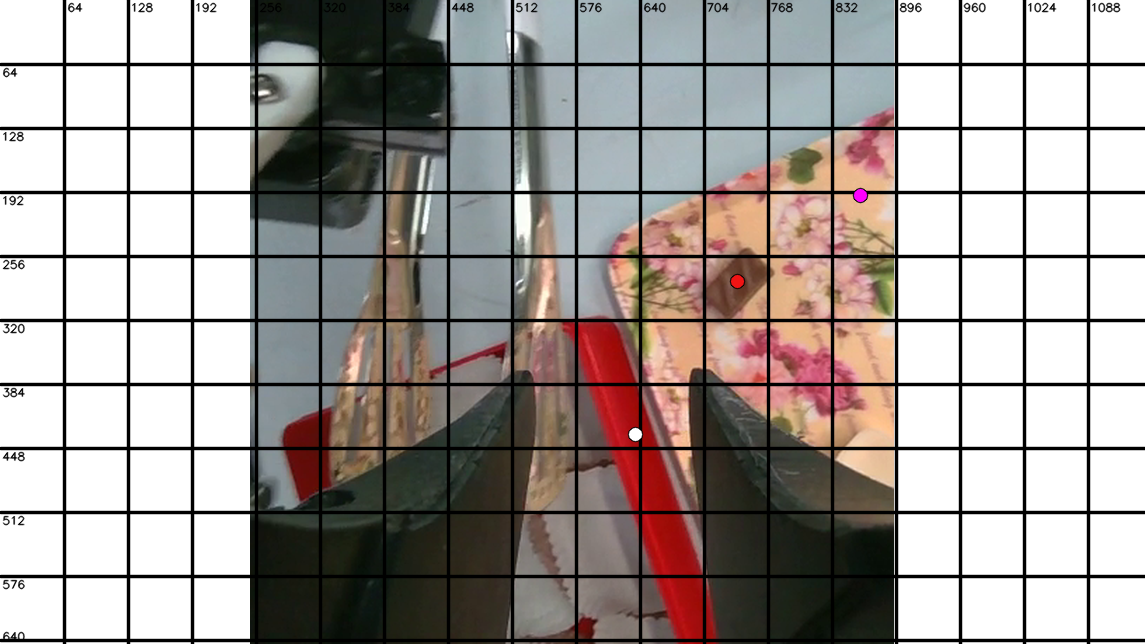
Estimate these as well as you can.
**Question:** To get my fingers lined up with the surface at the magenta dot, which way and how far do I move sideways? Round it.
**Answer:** Close to 5 inches to the right.

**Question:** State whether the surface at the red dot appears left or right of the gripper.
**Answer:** That's right.

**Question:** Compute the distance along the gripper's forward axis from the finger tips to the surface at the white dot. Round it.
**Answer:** Around 3 inches forward.

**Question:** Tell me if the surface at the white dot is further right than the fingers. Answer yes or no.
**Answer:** yes

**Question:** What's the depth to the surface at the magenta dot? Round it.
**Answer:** The camera is 12 inches from the surface at the magenta dot.

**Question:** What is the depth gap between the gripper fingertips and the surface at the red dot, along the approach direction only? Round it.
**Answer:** Around 5 inches to go.

